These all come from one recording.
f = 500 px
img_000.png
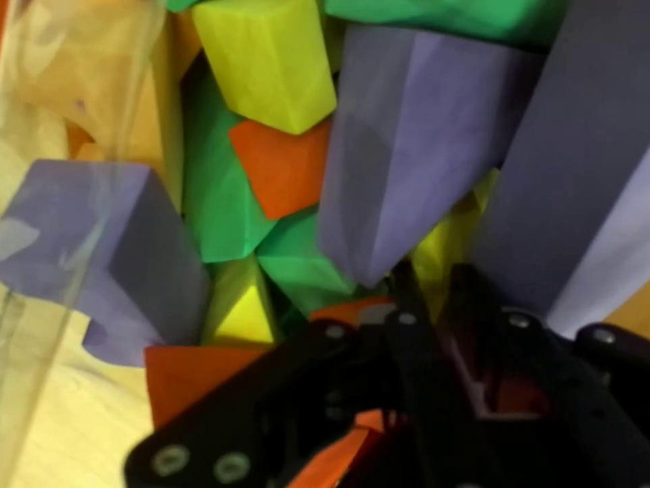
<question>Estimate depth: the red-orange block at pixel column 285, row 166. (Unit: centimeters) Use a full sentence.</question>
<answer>Relative to the camera, the red-orange block at pixel column 285, row 166 sits at a depth of 15.2 cm.</answer>
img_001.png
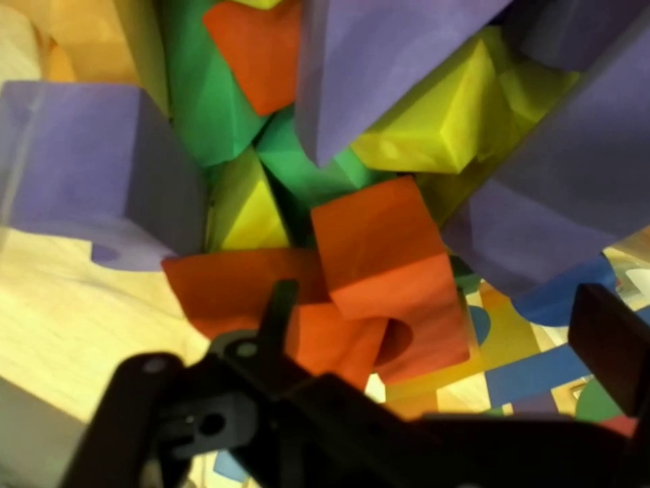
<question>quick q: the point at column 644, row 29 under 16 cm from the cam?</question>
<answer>yep</answer>
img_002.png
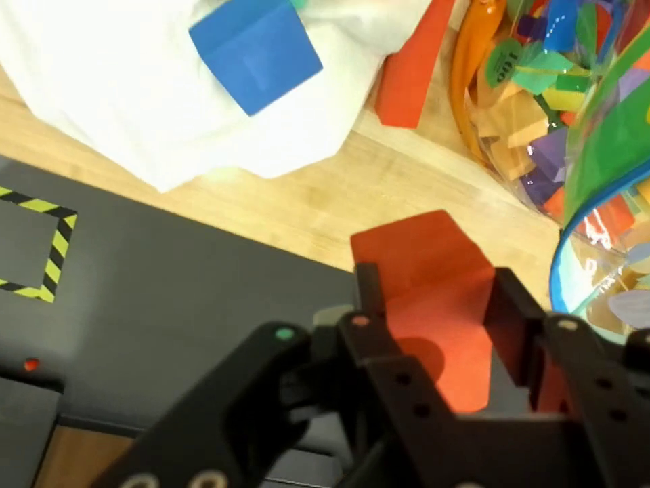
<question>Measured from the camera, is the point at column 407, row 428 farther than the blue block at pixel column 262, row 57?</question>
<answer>nope</answer>
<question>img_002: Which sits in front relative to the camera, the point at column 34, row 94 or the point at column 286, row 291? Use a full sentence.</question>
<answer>Of the point at column 34, row 94 and the point at column 286, row 291, the camera is closer to the point at column 34, row 94.</answer>
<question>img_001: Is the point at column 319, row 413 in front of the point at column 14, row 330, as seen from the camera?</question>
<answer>yep</answer>
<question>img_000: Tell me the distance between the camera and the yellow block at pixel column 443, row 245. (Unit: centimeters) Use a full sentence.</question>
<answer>The camera sees the yellow block at pixel column 443, row 245 at a depth of 15.8 cm.</answer>
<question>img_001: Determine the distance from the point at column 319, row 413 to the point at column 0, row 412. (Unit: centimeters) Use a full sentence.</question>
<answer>Taking depth into account, the point at column 319, row 413 and the point at column 0, row 412 are 37.5 cm apart.</answer>
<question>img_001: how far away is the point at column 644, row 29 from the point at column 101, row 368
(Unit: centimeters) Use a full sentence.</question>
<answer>The distance separating the point at column 101, row 368 and the point at column 644, row 29 is roughly 34.8 cm.</answer>
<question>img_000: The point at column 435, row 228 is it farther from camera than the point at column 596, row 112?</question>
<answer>yep</answer>
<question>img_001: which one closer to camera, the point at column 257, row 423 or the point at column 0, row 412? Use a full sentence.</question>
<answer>Comparing the point at column 257, row 423 and the point at column 0, row 412, the smaller distance from the camera belongs to the point at column 257, row 423.</answer>
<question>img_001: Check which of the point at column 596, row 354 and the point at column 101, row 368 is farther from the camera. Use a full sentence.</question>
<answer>Measured from the camera, the farther of the point at column 596, row 354 and the point at column 101, row 368 is the point at column 101, row 368.</answer>
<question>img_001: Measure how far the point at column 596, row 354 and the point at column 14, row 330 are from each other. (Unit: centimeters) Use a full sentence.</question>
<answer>A string stretched from the point at column 596, row 354 to the point at column 14, row 330 would measure 33.0 cm.</answer>
